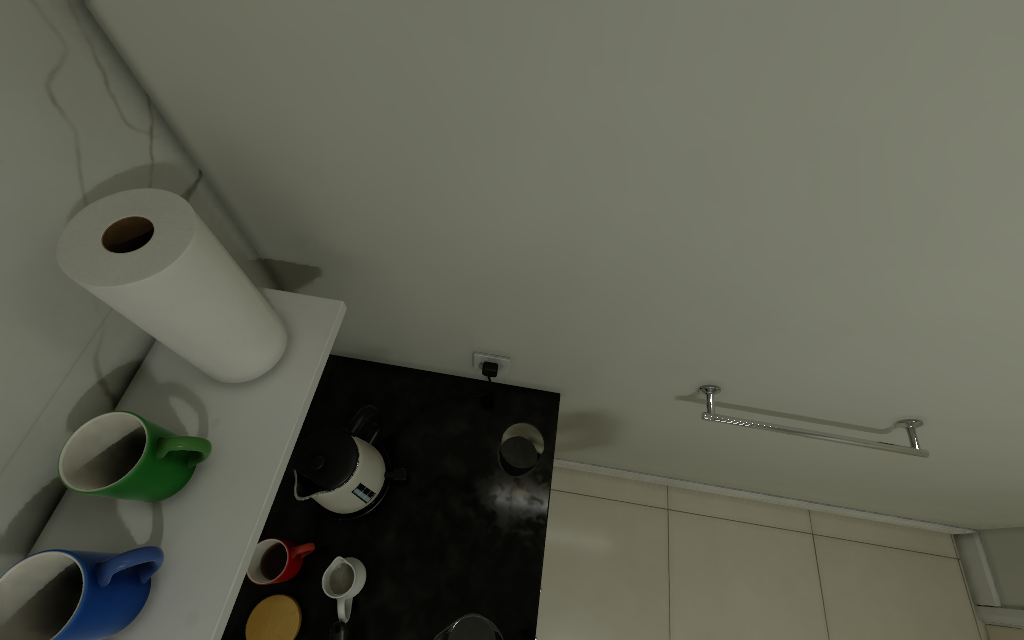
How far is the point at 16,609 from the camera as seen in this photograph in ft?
1.313

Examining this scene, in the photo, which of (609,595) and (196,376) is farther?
(609,595)

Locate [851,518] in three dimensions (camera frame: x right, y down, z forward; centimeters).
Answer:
(142.9, 83.5, 189.4)

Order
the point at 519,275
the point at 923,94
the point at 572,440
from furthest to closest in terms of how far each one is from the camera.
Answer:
the point at 572,440
the point at 519,275
the point at 923,94

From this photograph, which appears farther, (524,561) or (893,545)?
(893,545)

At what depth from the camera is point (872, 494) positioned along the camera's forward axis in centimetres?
158.8

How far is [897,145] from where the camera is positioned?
1.453ft

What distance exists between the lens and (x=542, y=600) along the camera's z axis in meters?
1.672

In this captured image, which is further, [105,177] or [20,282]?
[105,177]

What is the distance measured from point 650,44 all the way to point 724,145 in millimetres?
140

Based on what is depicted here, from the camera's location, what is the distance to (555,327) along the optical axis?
0.871 m

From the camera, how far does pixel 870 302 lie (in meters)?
0.661

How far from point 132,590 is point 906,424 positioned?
53.69 inches

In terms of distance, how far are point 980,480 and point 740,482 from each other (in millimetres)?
658

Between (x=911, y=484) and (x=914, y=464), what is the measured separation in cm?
24.7

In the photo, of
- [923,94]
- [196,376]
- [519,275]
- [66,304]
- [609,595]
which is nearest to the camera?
[923,94]

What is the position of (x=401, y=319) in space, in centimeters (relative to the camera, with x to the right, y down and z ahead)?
(-23.1, -0.1, 94.1)

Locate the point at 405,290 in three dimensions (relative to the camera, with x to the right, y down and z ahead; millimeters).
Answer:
(-197, -55, 834)

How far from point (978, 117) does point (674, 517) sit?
1763mm

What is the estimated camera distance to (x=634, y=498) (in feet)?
6.125

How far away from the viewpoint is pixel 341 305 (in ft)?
2.106

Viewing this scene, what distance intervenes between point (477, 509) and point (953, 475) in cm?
135.8

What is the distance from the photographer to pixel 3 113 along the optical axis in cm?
39.1
